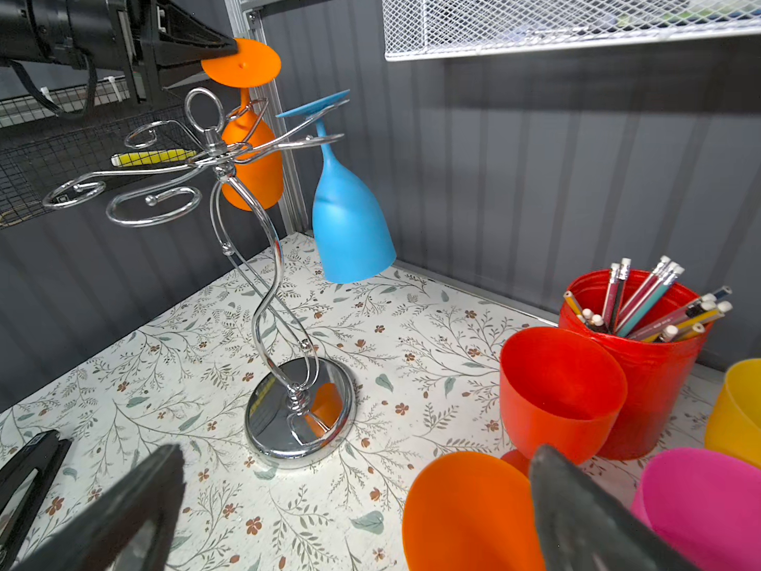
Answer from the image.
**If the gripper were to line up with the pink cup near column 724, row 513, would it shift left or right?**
Right

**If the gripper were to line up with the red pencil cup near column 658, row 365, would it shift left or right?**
Right

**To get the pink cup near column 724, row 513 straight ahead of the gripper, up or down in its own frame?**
Down

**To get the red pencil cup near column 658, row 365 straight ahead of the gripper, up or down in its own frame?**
Down

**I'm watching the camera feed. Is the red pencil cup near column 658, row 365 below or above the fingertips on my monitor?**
Above

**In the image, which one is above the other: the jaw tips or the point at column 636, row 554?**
The jaw tips

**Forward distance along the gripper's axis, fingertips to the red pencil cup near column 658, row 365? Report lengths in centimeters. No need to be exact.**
16cm

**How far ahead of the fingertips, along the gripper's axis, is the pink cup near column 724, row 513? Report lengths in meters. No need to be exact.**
0.06m

